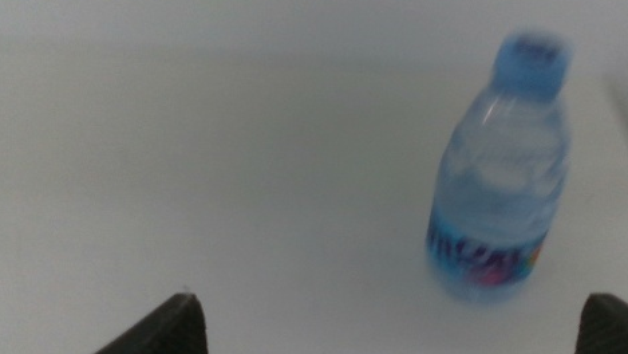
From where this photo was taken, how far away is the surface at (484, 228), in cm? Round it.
31 cm
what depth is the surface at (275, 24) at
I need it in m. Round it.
0.54 m
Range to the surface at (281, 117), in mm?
489 mm
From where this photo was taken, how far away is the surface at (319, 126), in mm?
479 mm
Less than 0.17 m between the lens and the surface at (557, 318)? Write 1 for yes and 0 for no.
0
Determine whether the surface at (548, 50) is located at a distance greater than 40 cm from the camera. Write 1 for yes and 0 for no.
0
